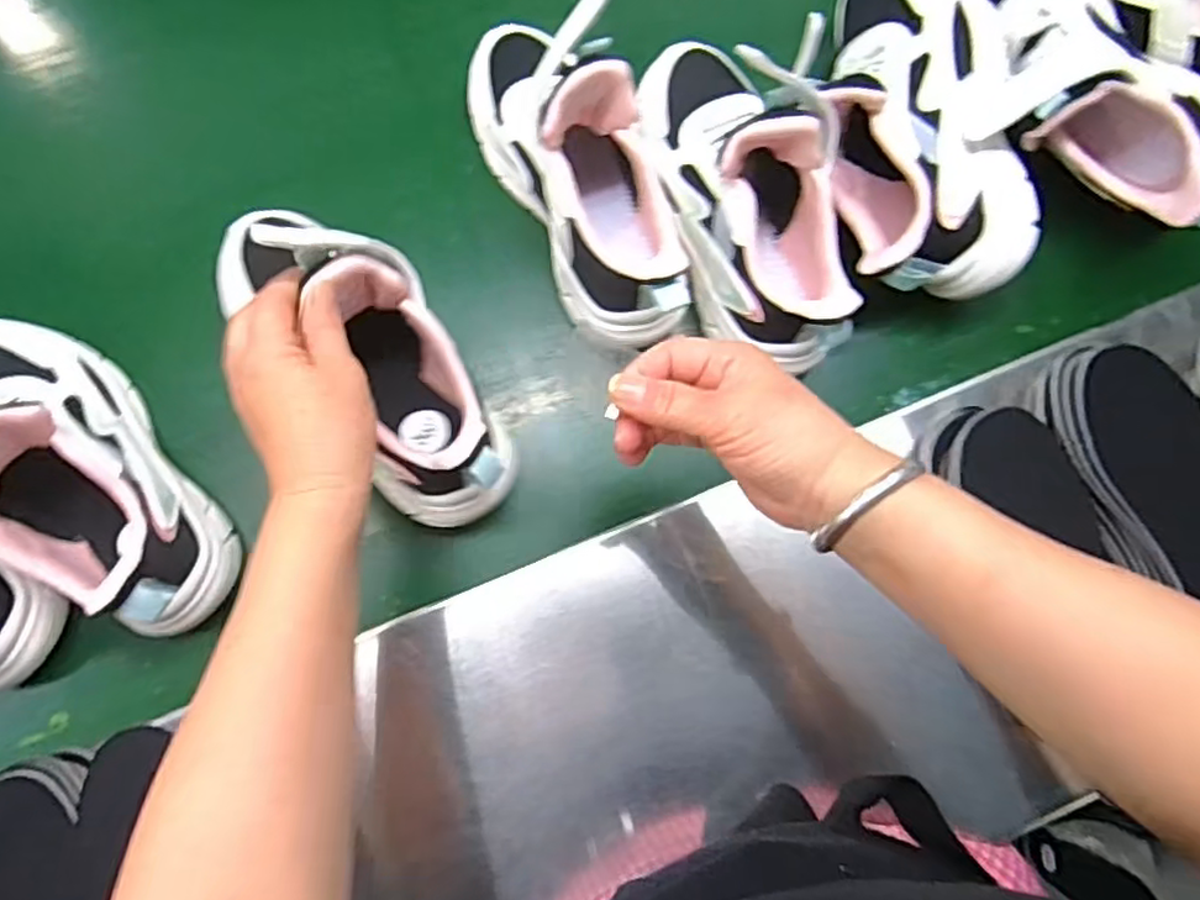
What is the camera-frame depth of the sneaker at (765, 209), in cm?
47.3
